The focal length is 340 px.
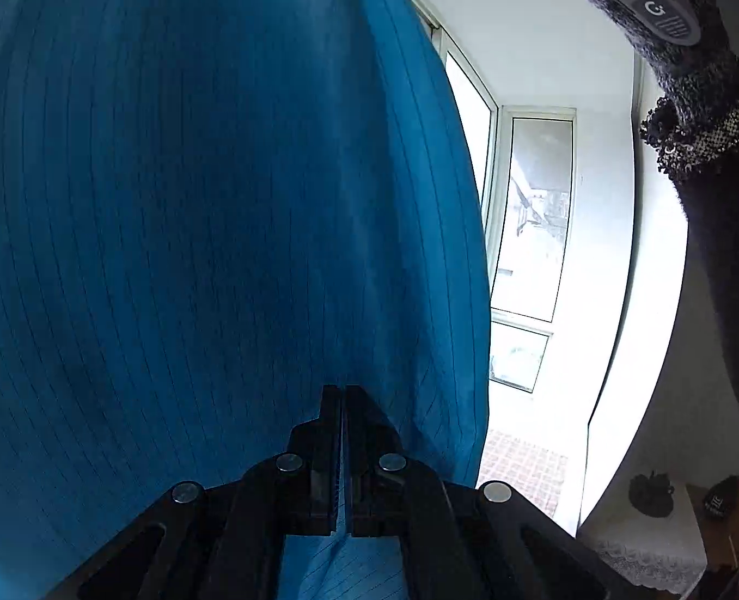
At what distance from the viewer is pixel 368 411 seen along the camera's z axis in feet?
0.324

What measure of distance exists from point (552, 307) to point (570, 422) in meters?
0.555

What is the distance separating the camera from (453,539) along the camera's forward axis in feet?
0.166

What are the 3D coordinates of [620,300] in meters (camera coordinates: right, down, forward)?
(1.117, -0.003, 1.186)

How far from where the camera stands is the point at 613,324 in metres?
1.204

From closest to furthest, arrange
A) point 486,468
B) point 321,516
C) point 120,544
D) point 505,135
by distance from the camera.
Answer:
point 120,544, point 321,516, point 486,468, point 505,135

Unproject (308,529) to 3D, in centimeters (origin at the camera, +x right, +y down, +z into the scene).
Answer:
(-1.3, 5.2, 6.2)

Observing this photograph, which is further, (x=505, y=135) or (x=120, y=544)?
(x=505, y=135)

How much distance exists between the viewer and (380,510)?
64 mm

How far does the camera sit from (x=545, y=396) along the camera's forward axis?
1.410 m

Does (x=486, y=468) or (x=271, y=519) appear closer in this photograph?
(x=271, y=519)

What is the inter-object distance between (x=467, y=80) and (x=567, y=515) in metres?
1.659

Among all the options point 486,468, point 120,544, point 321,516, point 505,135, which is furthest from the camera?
point 505,135

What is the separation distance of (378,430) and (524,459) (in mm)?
1055

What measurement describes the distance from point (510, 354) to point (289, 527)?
5.677 ft

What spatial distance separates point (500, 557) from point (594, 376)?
1.588 meters

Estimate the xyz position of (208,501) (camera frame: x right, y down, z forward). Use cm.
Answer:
(-3.5, 4.6, 6.0)

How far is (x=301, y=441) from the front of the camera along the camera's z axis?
84 millimetres

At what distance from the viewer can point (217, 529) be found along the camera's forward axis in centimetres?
5.6

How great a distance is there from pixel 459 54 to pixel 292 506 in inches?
61.38

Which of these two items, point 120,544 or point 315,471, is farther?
point 315,471

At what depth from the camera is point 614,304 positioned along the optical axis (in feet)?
3.968

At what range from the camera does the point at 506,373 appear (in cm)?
161.5
